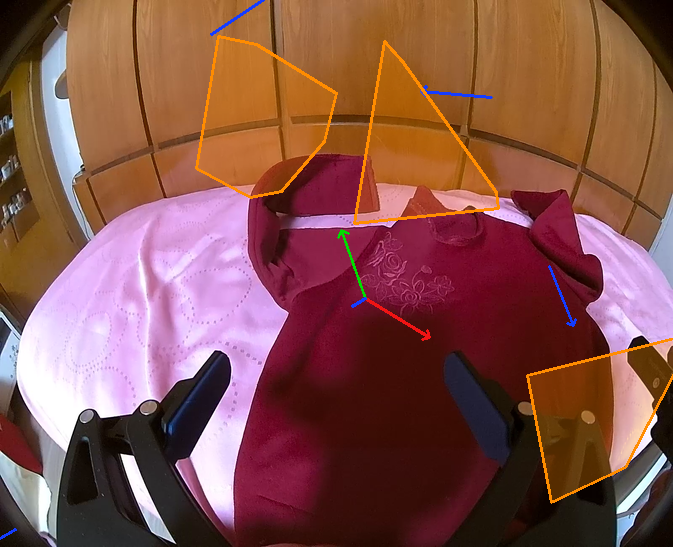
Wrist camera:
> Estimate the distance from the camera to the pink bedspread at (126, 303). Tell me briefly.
11.3 inches from the camera.
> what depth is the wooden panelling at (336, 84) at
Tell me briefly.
About 14.5 inches from the camera.
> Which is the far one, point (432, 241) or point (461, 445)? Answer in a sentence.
Point (432, 241) is deeper.
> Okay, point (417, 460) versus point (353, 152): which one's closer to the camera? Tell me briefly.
Should be point (417, 460).
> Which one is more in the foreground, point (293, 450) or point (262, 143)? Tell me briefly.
Point (293, 450), it seems.
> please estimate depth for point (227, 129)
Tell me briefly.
Depth: 16.8 inches.
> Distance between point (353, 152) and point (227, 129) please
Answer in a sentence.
My estimate is 10.4 inches.
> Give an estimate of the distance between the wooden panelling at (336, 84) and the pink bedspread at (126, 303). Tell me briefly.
Best guess: 19.7 inches.
